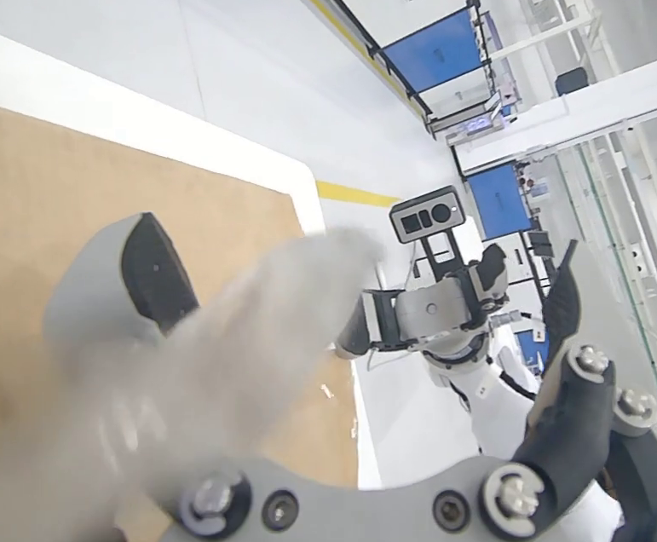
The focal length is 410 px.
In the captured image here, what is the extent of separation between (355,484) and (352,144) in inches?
105.13

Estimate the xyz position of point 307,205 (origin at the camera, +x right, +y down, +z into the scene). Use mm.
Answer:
(-17, -55, 343)

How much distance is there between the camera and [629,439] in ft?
0.251

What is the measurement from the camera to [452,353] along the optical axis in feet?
1.130

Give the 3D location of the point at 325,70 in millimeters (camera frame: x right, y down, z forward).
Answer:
(-27, -1365, 2643)

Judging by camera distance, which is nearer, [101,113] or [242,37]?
[101,113]

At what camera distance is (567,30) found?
532.5cm

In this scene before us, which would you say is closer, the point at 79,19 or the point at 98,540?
the point at 98,540

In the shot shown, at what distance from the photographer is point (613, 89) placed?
453.0 centimetres

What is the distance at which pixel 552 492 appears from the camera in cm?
6.3

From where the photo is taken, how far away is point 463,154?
19.488 feet

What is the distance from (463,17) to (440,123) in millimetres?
2025

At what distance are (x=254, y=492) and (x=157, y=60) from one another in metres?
1.561

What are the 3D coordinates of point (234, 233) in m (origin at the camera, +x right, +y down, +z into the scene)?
(-0.056, -0.023, 0.250)

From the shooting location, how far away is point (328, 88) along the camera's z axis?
265.3cm

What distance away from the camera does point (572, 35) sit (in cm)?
549.9

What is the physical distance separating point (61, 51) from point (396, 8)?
3.016 m

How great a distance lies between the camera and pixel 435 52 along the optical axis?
12.862 feet

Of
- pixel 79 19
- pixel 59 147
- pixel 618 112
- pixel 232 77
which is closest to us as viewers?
pixel 59 147

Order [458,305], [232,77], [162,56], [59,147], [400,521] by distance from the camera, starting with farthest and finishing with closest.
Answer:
[232,77]
[162,56]
[458,305]
[59,147]
[400,521]

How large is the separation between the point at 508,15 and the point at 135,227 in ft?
23.259

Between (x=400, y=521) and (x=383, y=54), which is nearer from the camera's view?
(x=400, y=521)

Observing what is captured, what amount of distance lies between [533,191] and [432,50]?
3701mm
